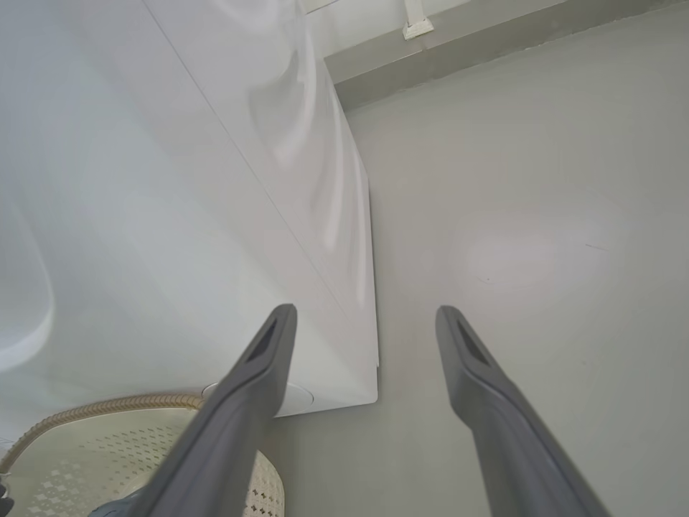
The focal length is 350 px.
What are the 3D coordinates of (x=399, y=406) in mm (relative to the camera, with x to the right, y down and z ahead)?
(61, 168, 384)

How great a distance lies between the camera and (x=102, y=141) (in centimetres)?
15.4

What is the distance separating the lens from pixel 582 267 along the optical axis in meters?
0.417

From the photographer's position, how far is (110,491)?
0.409 metres

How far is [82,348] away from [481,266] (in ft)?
1.453

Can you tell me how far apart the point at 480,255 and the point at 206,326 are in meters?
0.373

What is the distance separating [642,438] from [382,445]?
0.795 ft

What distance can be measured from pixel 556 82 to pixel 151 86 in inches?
30.90

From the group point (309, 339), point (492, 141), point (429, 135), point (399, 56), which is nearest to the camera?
point (309, 339)

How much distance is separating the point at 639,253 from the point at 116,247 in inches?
20.31

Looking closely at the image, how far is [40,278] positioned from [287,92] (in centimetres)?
24.1

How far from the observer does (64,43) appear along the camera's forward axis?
0.419ft

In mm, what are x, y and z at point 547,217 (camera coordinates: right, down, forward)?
(282, -57, 487)

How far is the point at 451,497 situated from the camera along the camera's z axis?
1.011 ft

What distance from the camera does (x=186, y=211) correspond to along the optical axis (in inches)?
7.09

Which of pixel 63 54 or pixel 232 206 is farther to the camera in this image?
pixel 232 206

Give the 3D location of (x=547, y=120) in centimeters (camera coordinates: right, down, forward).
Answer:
(35.7, -24.3, 62.7)

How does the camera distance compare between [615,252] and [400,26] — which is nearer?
[615,252]

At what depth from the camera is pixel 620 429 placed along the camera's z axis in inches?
11.68

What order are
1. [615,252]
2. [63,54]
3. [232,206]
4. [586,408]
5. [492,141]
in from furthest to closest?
1. [492,141]
2. [615,252]
3. [586,408]
4. [232,206]
5. [63,54]

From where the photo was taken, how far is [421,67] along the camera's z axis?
872 millimetres

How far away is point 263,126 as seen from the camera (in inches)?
9.82

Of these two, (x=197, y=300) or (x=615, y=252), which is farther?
(x=615, y=252)
